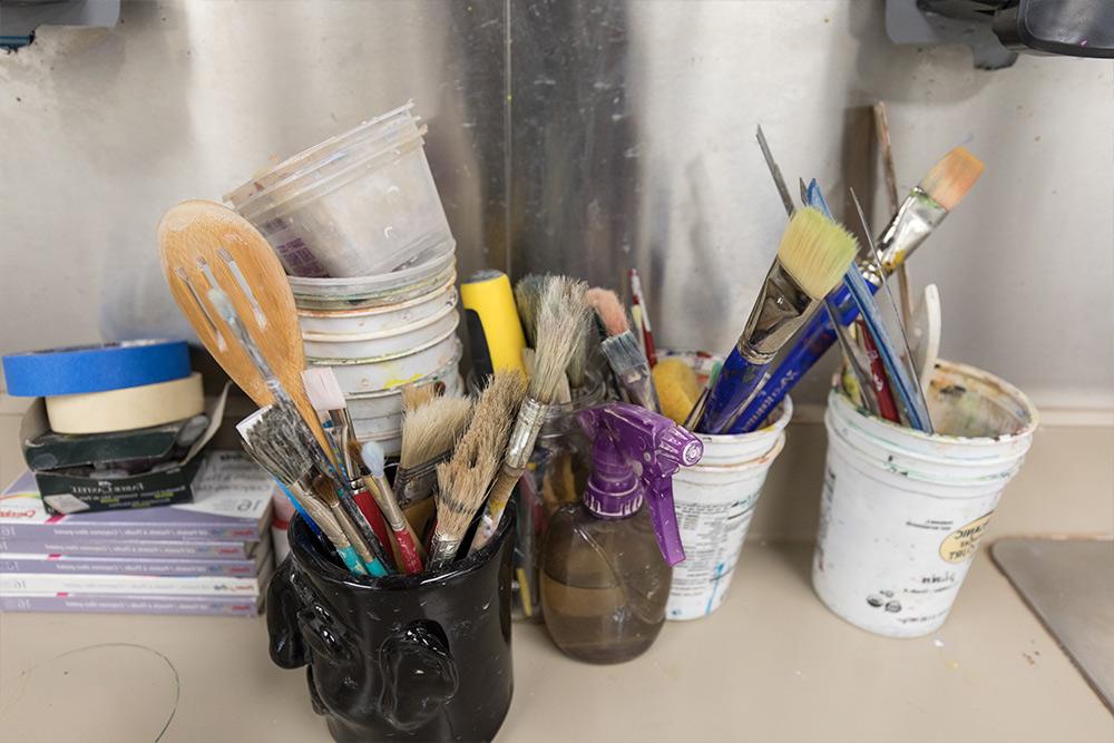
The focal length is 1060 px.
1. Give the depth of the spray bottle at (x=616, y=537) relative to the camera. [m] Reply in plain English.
Measured from the camera, the spray bottle at (x=616, y=537) is 0.643 metres away.
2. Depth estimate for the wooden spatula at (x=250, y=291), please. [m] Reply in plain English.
The depth of the wooden spatula at (x=250, y=291) is 0.552 metres.
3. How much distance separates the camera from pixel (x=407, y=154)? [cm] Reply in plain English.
Measured from the camera, pixel (x=407, y=154) is 61.8 centimetres away.
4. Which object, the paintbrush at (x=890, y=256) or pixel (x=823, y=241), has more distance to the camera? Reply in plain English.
Of the paintbrush at (x=890, y=256) and pixel (x=823, y=241), the one with the larger depth is the paintbrush at (x=890, y=256).
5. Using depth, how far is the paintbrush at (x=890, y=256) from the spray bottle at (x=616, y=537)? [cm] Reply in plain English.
The distance separating the paintbrush at (x=890, y=256) and the spray bottle at (x=616, y=537) is roughly 24.7 centimetres.
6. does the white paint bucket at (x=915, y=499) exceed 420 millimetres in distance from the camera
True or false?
True.
